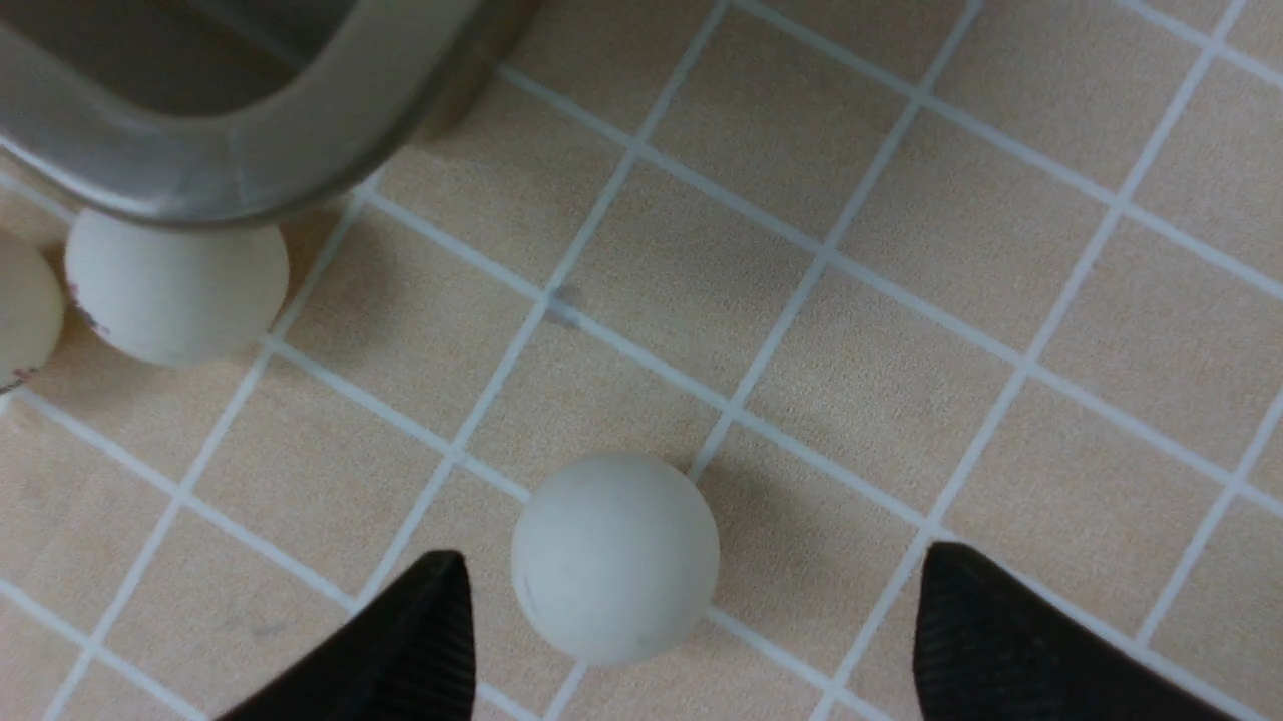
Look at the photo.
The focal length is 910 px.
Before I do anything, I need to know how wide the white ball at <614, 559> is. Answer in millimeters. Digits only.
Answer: 38
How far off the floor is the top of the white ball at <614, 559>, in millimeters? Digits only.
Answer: 38
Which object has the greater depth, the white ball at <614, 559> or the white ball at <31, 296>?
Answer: white ball at <31, 296>
